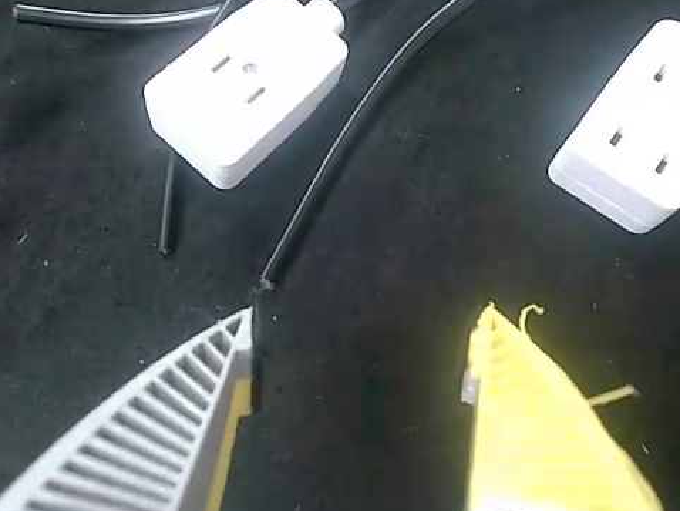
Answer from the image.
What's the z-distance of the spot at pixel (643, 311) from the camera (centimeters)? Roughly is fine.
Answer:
16 cm
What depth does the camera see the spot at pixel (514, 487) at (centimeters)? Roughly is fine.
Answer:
9 cm
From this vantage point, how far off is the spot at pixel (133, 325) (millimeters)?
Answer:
168 mm
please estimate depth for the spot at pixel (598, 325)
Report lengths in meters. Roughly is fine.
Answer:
0.16 m
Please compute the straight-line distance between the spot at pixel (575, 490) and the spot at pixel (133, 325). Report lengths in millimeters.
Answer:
119 mm
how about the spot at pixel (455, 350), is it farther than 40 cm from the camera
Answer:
no
